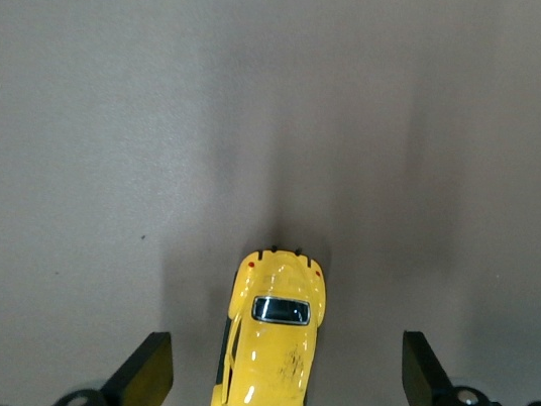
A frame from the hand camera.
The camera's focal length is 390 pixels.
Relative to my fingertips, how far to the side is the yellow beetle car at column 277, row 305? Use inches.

Left by 0.2 in.

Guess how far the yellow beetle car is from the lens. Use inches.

6.7 in.

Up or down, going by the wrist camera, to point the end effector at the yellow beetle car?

Up.

